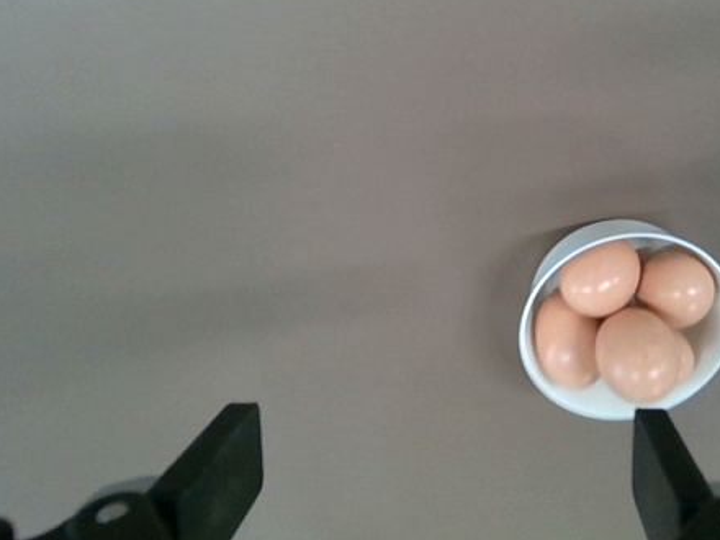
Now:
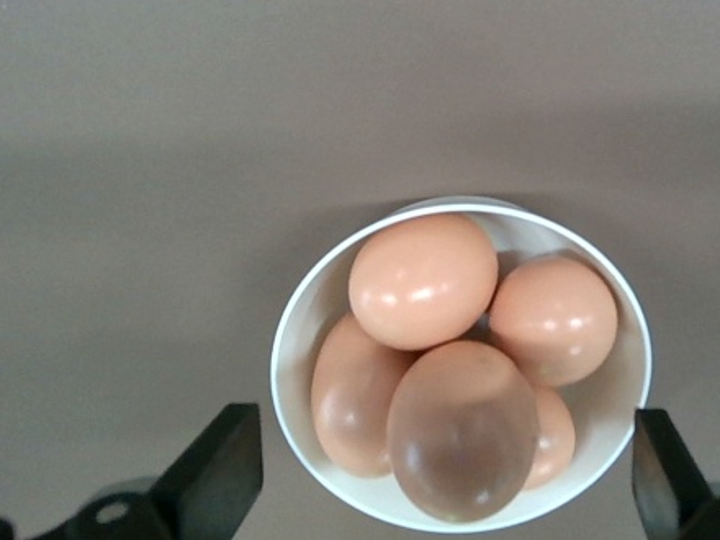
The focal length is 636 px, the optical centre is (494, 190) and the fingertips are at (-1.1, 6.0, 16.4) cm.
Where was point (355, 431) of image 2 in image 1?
[571, 363]
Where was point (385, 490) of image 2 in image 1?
[595, 394]
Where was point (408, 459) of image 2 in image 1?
[614, 372]
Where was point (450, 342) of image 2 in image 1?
[620, 310]
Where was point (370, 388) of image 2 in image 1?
[578, 339]
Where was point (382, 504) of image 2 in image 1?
[594, 404]
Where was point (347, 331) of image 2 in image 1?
[554, 308]
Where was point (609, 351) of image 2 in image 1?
[711, 304]
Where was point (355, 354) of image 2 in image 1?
[564, 322]
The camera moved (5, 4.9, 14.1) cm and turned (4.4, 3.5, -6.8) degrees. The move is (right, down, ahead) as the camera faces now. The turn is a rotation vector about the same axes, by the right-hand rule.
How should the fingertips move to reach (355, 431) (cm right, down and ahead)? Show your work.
Same point in image 1: (571, 363)
Lens distortion: small
Corrected for the turn = (571, 363) rotated by (-4.4, -3.5, 6.8) degrees = (509, 421)
Disparity in x = 509 - 355 = 154 px
Pixels from centre = 509 - 494 = 15 px
Depth = (focal length · move right - pixels from centre · move ahead) / disparity = (636 · 5 - 15 · 14.1) / 154 = (3180 - 211.5) / 154 = 2968.5 / 154 = 19.3 cm
Right of the camera = (x - centre x) · depth / focal length = (355 - 494) · 19.3 / 636 = -4.2 cm
Down from the camera = (y - centre y) · depth / focal length = (431 - 190) · 19.3 / 636 = 7.3 cm
Offset = (right, down, depth) - fingertips = (-4.2, 7.3, 19.3) - (-1.1, 6.0, 16.4) = (-3.1, 1.3, 2.9) cm
Would closing now pinch that exact spot? no
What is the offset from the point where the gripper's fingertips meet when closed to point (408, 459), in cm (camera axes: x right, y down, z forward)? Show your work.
Same point in image 1: (614, 372)
Lens distortion: small
Corrected for the turn = (614, 372) rotated by (-4.4, -3.5, 6.8) degrees = (551, 435)
Disparity in x = 551 - 408 = 143 px
Pixels from centre = 551 - 494 = 57 px
Depth = (focal length · move right - pixels from centre · move ahead) / disparity = (636 · 5 - 57 · 14.1) / 143 = (3180 - 803.7) / 143 = 2376.3 / 143 = 16.6 cm
Right of the camera = (x - centre x) · depth / focal length = (408 - 494) · 16.6 / 636 = -2.2 cm
Down from the camera = (y - centre y) · depth / focal length = (459 - 190) · 16.6 / 636 = 7.0 cm
Offset = (right, down, depth) - fingertips = (-2.2, 7.0, 16.6) - (-1.1, 6.0, 16.4) = (-1.1, 1.0, 0.2) cm
Would closing now pinch that exact spot? maybe
